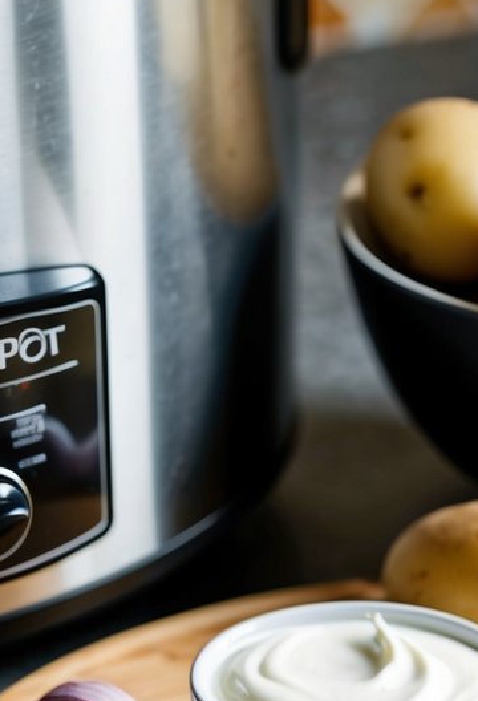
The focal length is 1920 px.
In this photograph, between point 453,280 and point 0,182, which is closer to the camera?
point 0,182

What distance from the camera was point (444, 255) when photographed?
84 cm

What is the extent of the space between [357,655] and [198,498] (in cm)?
15

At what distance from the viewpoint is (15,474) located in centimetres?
72

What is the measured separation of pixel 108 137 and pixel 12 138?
0.04 m

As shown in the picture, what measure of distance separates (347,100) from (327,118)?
0.13 ft

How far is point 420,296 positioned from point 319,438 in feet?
0.74

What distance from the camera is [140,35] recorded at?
0.72 m

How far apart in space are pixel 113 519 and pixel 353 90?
2.56 ft

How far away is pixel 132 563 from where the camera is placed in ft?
2.59

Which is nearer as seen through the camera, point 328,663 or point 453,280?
point 328,663

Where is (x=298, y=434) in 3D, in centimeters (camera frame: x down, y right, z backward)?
(4, 3, -100)

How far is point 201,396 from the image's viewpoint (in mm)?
799

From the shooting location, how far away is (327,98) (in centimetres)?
148

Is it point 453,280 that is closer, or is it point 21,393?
point 21,393

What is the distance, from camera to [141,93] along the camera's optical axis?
73 cm

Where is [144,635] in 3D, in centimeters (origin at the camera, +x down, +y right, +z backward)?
(12, -4, -81)

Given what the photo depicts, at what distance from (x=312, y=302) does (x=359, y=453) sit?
0.60 feet

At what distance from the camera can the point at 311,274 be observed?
1204mm

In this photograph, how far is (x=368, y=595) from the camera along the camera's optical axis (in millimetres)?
829

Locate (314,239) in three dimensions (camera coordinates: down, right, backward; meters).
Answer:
(-0.07, 0.05, -1.25)
